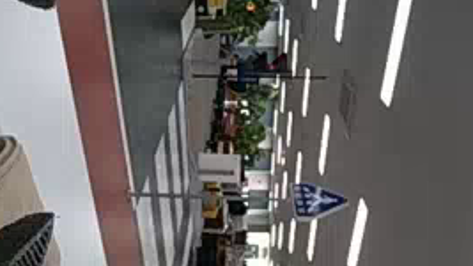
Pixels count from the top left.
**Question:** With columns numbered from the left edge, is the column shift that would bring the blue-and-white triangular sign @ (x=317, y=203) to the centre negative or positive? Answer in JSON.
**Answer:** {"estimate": "negative"}

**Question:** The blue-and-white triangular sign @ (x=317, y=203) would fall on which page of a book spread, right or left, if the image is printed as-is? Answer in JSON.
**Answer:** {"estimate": "right"}

